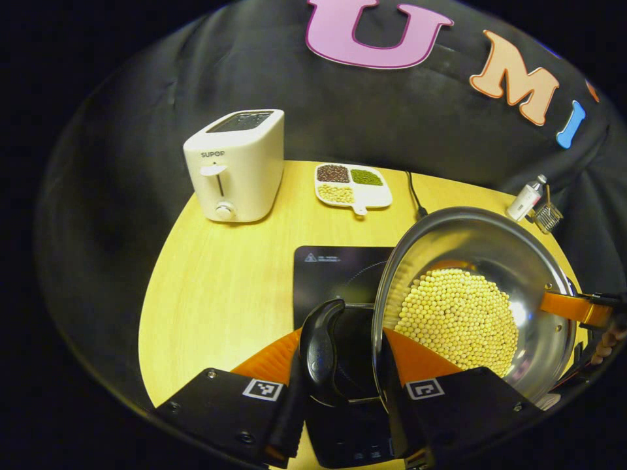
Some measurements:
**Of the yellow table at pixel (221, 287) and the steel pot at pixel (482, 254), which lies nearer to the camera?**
I'd say the steel pot.

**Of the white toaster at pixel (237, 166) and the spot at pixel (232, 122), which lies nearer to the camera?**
I'd say the white toaster at pixel (237, 166).

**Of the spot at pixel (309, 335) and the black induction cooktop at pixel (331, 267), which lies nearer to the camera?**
I'd say the spot at pixel (309, 335).

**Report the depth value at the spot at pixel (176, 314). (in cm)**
That's 21.6 centimetres.

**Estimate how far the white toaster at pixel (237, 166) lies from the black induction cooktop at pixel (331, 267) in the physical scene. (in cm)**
approx 18.3 centimetres

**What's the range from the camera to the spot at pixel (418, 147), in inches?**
Roughly 17.0 inches.

